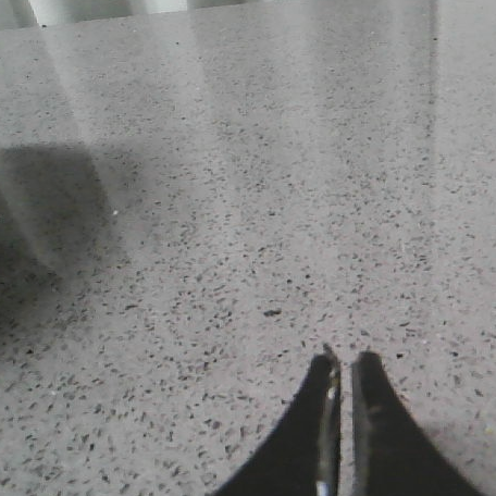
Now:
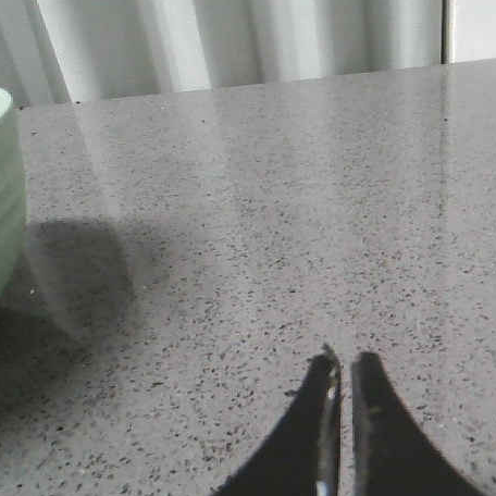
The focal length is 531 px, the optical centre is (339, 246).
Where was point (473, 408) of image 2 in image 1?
[457, 324]
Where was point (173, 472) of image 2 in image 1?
[148, 392]
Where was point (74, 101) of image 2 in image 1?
[40, 25]
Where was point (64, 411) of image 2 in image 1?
[34, 335]
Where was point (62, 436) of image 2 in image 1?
[32, 359]
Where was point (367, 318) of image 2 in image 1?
[349, 239]
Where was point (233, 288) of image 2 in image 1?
[210, 212]
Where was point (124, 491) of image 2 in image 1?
[97, 410]
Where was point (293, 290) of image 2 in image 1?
[273, 213]
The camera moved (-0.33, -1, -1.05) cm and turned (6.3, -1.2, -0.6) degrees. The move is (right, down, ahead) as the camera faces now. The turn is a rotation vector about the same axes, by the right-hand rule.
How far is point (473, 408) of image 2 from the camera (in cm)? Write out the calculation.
Same point in image 1: (457, 324)
Lens distortion: small
Corrected for the turn = (457, 324) rotated by (-6.3, 1.2, 0.6) degrees = (470, 387)
Disparity in y = 387 - 408 = -21 px
Pixels from centre = 387 - 246 = 141 px
Depth = (focal length * move down - pixels from centre * move ahead) / disparity = (531 * (-1) - 141 * (-1.05)) / (-21) = (-531 - (-148.05)) / (-21) = -382.95 / (-21) = 18.2 cm
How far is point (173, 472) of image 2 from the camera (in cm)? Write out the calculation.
Same point in image 1: (148, 392)
Lens distortion: small
Corrected for the turn = (148, 392) rotated by (-6.3, 1.2, 0.6) degrees = (152, 454)
Disparity in x = 152 - 173 = -21 px
Pixels from centre = 152 - 339 = -187 px
Depth = (focal length * move right - pixels from centre * move ahead) / disparity = (531 * (-0.33) - (-187) * (-1.05)) / (-21) = (-175.23 - 196.35) / (-21) = -371.58 / (-21) = 17.7 cm
